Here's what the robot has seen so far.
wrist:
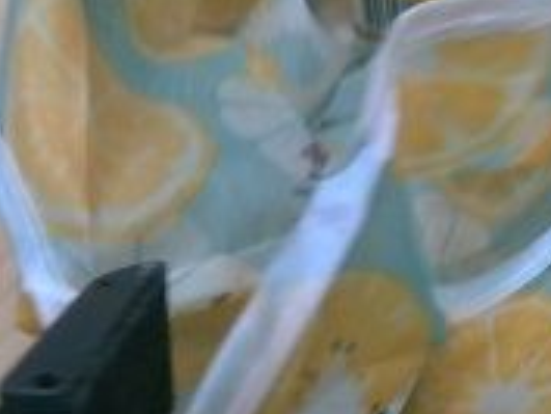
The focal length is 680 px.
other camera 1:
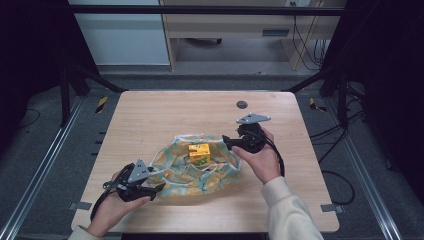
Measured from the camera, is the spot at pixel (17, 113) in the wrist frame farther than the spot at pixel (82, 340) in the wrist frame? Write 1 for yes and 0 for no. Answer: 1
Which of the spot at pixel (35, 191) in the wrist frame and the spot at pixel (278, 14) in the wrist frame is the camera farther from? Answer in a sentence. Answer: It's the spot at pixel (278, 14) in the wrist frame.
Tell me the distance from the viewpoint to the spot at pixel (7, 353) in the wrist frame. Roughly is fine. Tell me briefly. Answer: Around 18cm.
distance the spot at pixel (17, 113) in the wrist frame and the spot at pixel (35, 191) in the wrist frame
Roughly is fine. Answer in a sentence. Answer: They're about 2cm apart.
